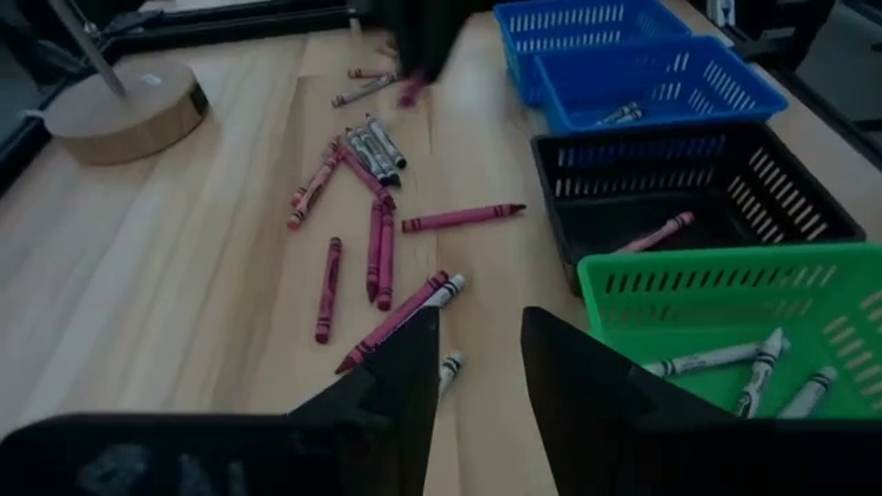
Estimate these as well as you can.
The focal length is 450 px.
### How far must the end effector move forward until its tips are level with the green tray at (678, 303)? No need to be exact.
~13 centimetres

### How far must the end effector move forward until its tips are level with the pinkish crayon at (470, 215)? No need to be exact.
~22 centimetres

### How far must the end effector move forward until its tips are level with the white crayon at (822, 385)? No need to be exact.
~9 centimetres

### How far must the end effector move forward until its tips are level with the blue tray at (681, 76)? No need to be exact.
~32 centimetres

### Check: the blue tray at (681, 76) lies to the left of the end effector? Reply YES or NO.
NO

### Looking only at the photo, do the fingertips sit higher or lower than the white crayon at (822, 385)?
Higher

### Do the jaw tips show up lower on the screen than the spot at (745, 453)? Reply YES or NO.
NO

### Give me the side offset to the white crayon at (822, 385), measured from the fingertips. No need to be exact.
Right: 18 centimetres

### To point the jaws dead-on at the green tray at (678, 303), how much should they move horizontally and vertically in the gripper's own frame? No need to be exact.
Right: 12 centimetres; down: 6 centimetres

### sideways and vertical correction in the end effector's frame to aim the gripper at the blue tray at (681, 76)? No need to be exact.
Right: 20 centimetres; up: 7 centimetres

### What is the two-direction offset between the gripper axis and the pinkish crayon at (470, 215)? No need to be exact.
Right: 1 centimetre, down: 3 centimetres

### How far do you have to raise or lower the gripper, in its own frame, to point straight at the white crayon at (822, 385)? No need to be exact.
Down: 9 centimetres

